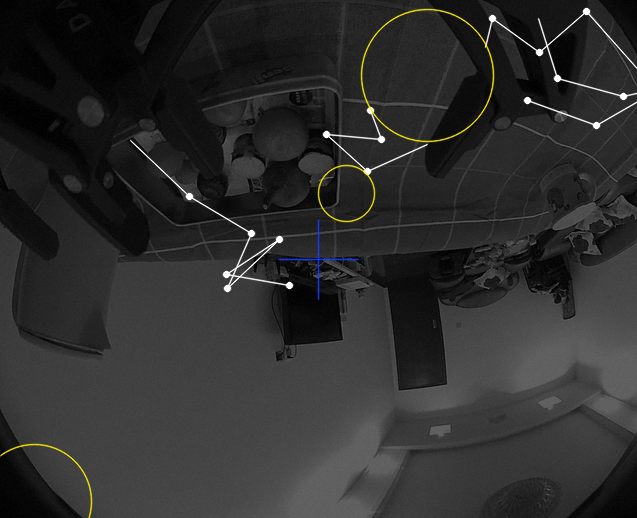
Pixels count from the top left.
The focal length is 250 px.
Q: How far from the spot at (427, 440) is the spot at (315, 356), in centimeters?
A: 265
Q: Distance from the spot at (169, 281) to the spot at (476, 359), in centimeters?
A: 439
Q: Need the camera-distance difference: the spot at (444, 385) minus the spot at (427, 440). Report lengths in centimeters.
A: 84
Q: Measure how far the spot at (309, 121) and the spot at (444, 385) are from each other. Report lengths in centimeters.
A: 459
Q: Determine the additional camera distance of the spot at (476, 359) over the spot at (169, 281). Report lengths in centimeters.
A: 228
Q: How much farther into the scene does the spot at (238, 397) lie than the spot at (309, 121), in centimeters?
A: 92
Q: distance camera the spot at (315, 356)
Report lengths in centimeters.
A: 192
